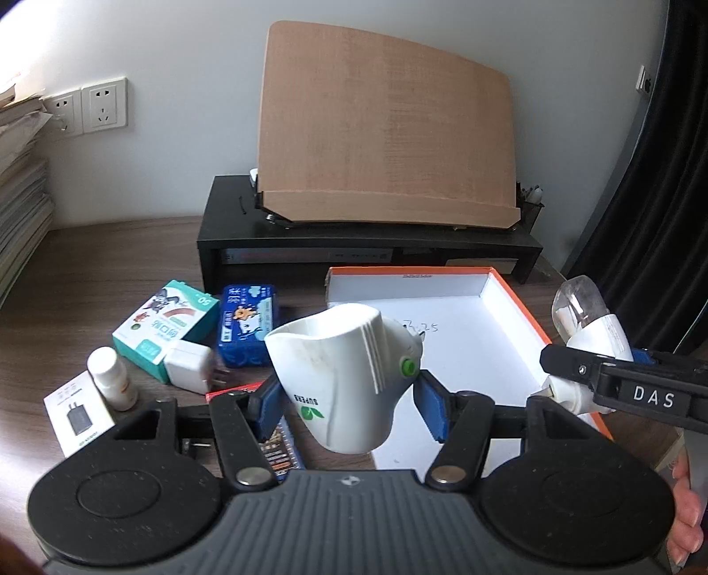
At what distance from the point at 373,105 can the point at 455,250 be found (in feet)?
0.751

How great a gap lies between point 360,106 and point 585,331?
0.351 meters

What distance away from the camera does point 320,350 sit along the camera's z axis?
0.352 ft

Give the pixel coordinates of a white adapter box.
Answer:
(77, 418)

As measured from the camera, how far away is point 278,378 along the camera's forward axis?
12.1 centimetres

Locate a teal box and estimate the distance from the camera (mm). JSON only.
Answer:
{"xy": [165, 327], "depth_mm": 280}

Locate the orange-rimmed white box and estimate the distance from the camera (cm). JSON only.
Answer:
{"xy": [495, 345], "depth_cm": 37.8}

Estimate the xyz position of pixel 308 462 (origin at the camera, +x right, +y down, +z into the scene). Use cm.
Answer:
(-3.5, 13.0, 24.4)

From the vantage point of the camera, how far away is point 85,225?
1.452 ft

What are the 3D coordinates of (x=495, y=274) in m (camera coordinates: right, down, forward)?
(0.194, -0.037, 0.416)

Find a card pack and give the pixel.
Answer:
(277, 447)

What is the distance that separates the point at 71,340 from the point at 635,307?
109.5cm

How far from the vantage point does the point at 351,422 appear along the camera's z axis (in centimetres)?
11.5

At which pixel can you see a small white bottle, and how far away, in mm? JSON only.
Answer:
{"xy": [110, 377], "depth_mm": 210}

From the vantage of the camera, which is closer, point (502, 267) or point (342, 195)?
point (342, 195)

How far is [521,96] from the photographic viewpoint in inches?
19.17

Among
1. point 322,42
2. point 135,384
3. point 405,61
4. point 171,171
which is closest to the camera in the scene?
point 135,384

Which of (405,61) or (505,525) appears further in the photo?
(405,61)

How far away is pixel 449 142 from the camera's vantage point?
408 mm

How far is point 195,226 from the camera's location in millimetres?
474

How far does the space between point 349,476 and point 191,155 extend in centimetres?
52.9

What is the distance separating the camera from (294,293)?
1.299 feet

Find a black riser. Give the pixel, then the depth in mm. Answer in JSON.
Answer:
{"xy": [367, 234], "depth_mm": 374}
